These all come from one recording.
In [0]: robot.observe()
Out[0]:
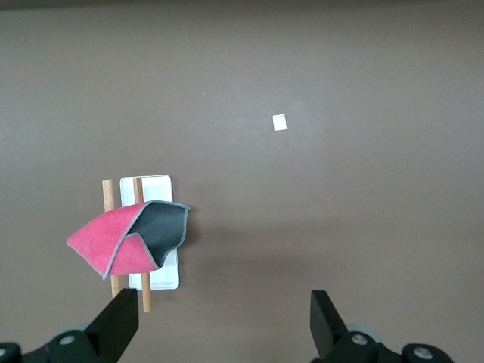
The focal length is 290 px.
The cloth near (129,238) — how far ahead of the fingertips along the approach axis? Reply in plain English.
30.9 cm from the fingertips.
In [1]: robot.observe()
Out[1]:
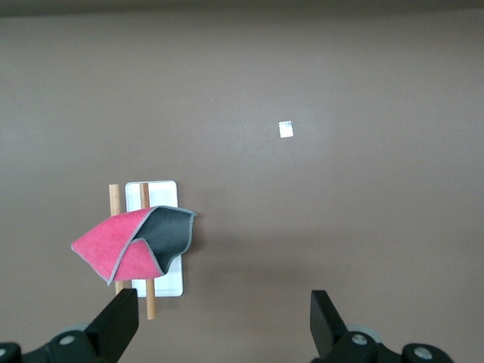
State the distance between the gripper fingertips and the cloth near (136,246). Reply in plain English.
34.9 cm away.
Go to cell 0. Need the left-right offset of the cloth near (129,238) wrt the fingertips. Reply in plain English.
17.9 cm to the left to line up with the cloth near (129,238).
